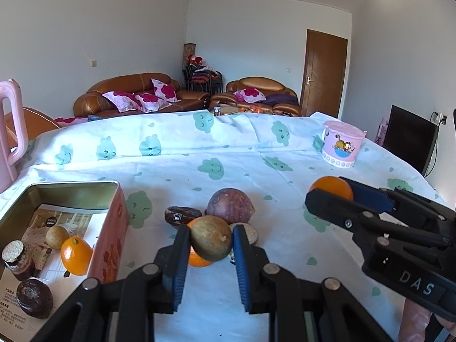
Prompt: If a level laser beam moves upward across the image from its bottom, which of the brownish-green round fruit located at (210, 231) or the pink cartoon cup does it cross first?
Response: the brownish-green round fruit

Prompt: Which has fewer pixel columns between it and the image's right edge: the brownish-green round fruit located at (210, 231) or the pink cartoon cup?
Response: the pink cartoon cup

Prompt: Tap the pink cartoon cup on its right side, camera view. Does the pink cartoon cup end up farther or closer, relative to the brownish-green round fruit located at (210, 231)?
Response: closer

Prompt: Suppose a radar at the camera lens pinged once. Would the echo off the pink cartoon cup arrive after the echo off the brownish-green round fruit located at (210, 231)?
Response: yes

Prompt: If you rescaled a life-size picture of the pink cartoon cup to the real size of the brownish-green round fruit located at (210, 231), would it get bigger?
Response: no

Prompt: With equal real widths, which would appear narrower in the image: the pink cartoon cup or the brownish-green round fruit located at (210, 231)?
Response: the pink cartoon cup

